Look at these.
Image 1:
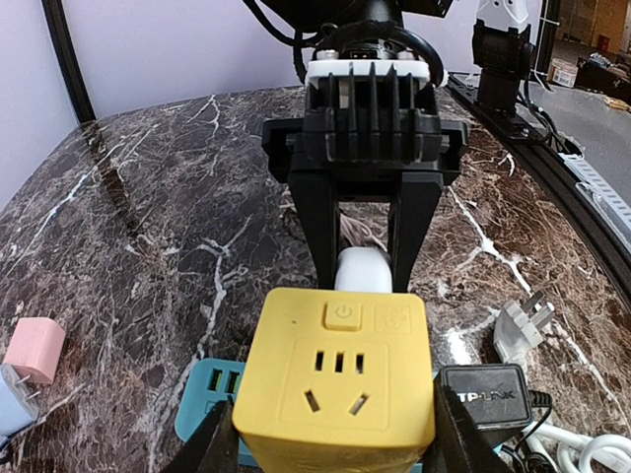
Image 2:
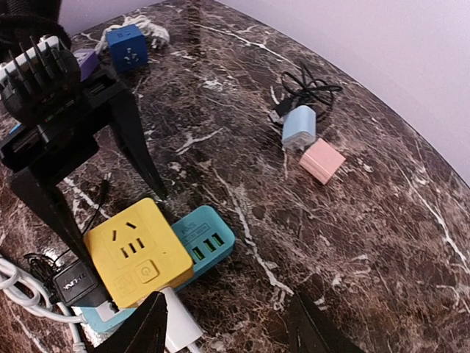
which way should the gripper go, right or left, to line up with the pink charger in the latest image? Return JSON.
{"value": "right"}
